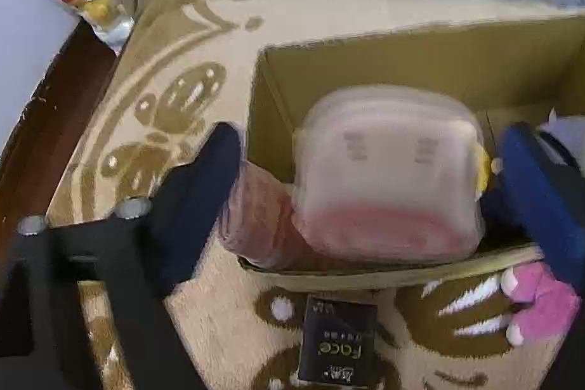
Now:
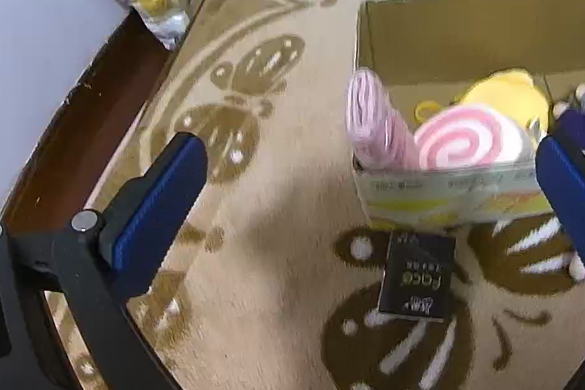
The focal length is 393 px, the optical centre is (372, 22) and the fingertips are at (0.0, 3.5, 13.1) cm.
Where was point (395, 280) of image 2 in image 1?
[313, 349]
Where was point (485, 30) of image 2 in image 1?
[410, 71]
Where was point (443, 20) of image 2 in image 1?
[354, 64]
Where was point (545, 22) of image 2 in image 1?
[481, 60]
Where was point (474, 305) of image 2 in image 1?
[403, 367]
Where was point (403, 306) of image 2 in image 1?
[323, 375]
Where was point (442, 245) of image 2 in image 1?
[362, 313]
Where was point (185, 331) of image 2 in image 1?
[125, 379]
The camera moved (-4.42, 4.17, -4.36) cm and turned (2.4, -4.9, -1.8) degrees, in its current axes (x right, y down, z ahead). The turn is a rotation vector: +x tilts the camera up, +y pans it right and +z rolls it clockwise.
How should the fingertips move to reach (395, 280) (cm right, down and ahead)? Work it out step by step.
Same point in image 1: (313, 349)
Lens distortion: too large to triangulate
Estimated depth ≈ 21.9 cm
Right of the camera ≈ 1.6 cm
Down from the camera ≈ 17.1 cm
From the fingertips = (right, down, depth) − fingertips = (1.6, 17.1, 21.9) − (0.0, 3.5, 13.1) = (1.6, 13.6, 8.8) cm
Between the fingers? no
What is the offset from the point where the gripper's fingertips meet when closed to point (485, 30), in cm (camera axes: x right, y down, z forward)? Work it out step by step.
Same point in image 1: (410, 71)
Lens distortion: small
With the camera's turn undone = (410, 71) rotated by (-2.4, 4.9, 1.8) degrees = (443, 90)
Disparity in y = 90 − 30 = 60 px
Pixels from centre = 90 − 22 = 68 px
Depth = (focal length × move down − pixels from centre × move ahead) / disparity = (393 × 4.17 − 68 × (-4.36)) / 60 = (1638.81 − (-296.48)) / 60 = 1935.29 / 60 = 32.3 cm
Right of the camera ≈ 9.6 cm
Down from the camera ≈ 0.7 cm
From the fingertips = (right, down, depth) − fingertips = (9.6, 0.7, 32.3) − (0.0, 3.5, 13.1) = (9.6, -2.8, 19.2) cm
Between the fingers? no
